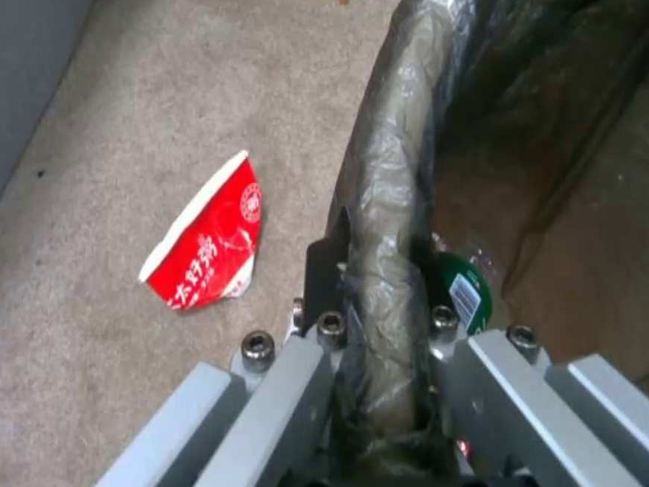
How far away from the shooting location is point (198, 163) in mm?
545

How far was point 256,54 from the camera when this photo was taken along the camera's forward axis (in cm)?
66.8

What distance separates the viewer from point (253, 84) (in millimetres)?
631

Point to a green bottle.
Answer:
[465, 292]

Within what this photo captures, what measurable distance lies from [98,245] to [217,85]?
0.279 meters

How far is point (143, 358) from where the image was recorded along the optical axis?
416 millimetres

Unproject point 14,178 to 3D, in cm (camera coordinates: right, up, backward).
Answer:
(-43.6, 6.8, -49.9)

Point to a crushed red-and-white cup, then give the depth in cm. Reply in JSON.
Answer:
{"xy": [207, 236], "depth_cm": 43.1}

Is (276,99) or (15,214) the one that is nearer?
(15,214)

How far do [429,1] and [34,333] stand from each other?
0.489 metres

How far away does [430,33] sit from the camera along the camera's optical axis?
0.423 ft

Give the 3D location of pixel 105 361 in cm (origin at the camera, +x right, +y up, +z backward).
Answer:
(-24.8, -10.1, -40.9)

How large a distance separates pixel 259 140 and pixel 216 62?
165 millimetres

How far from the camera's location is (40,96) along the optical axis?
0.541m

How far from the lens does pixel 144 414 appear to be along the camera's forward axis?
0.390 m

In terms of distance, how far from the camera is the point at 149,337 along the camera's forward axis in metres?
0.426

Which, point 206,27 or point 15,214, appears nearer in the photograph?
point 15,214

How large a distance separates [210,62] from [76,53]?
0.230m

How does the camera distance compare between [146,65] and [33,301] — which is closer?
[33,301]
